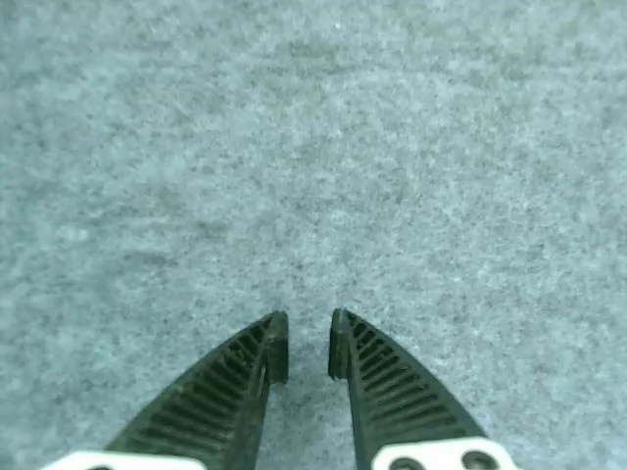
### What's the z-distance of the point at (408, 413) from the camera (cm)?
8.5 centimetres.

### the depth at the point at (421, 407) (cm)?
8.6 centimetres.

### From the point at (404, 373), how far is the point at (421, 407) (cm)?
1.0 centimetres.

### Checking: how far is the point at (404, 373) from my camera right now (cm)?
9.6 centimetres.

